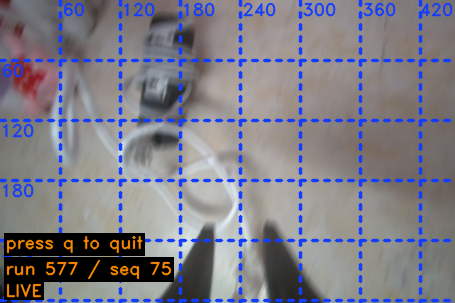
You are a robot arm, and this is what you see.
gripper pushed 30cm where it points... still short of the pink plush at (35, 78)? nope
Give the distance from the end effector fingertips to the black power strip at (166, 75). My estimate: 19.8cm.
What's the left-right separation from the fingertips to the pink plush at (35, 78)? Maybe 34.8cm to the left.
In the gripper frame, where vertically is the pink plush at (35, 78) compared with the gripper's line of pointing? Target offset 3.3cm up.
